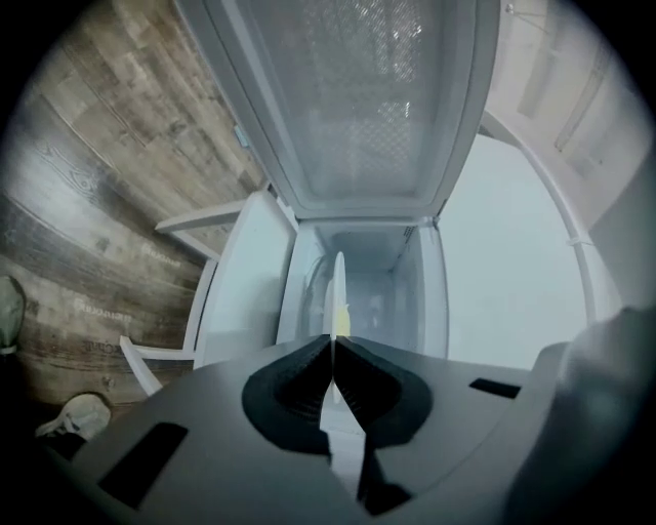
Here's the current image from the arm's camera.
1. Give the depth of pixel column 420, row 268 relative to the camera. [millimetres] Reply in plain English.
Seen from the camera, pixel column 420, row 268 lies at a depth of 210 millimetres.
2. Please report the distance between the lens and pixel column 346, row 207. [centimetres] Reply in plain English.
The camera is separated from pixel column 346, row 207 by 22.0 centimetres.
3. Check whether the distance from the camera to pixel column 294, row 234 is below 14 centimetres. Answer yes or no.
No
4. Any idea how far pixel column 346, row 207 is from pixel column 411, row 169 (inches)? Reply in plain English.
Between pixel column 346, row 207 and pixel column 411, row 169, the distance is 4.0 inches.
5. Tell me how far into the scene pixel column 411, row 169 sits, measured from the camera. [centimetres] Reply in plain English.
Pixel column 411, row 169 lies at roughly 14.7 centimetres from the camera.
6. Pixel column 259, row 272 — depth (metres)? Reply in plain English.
From the lens, pixel column 259, row 272 is about 0.205 metres away.
